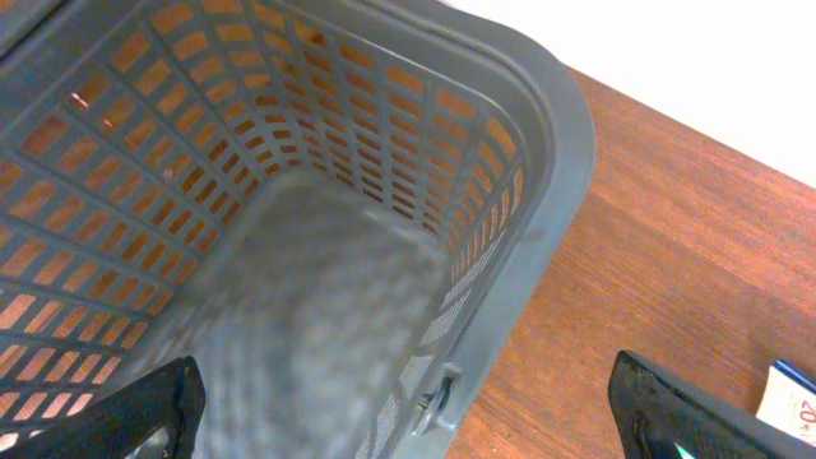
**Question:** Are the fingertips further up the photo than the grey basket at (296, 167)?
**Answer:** No.

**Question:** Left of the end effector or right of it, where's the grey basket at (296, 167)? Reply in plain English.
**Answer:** Left!

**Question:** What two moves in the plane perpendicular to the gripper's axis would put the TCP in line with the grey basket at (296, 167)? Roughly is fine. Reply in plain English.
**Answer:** The gripper should go 12 cm left and 6 cm down.

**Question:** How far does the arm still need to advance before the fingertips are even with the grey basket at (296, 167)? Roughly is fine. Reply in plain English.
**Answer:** 36 cm along the approach axis.

